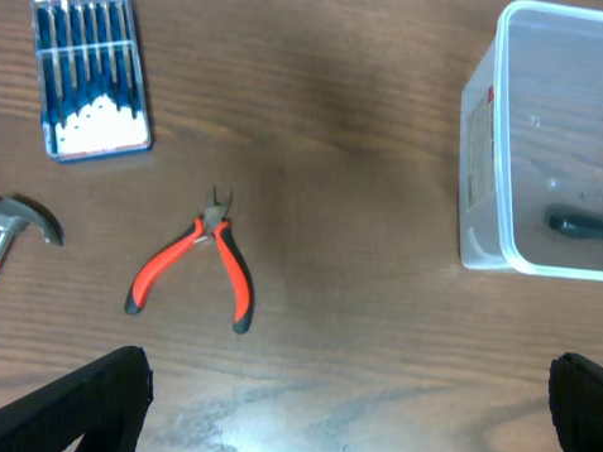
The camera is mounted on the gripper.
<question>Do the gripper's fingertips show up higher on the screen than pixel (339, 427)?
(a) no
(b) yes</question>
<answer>b</answer>
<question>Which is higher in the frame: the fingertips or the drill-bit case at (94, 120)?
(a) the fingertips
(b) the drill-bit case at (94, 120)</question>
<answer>b</answer>
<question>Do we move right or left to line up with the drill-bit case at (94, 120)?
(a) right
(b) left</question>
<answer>b</answer>
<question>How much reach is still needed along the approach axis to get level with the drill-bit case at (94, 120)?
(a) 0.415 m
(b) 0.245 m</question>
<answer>b</answer>
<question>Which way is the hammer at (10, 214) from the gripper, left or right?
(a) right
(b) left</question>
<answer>b</answer>
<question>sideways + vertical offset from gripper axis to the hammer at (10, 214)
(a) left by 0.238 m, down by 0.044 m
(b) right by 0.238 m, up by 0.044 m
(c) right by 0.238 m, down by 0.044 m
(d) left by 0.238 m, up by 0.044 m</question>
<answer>a</answer>
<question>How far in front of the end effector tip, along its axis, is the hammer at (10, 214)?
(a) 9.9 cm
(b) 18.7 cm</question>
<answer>b</answer>
